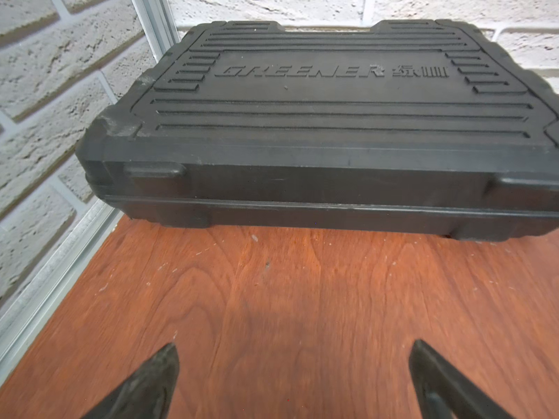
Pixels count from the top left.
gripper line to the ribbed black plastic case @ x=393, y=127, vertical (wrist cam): up: 67 millimeters
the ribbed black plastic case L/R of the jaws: right
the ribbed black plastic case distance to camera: 154 millimeters
